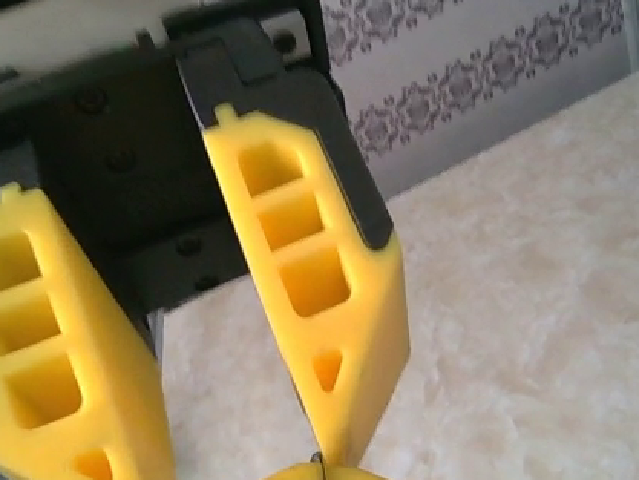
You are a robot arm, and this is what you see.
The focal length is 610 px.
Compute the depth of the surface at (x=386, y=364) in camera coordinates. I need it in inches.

4.0 inches

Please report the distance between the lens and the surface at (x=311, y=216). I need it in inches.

4.3 inches

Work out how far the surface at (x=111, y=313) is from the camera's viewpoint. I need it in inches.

4.6 inches

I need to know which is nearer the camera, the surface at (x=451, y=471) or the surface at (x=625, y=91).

the surface at (x=451, y=471)

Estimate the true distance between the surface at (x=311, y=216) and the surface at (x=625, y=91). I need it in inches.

29.3 inches

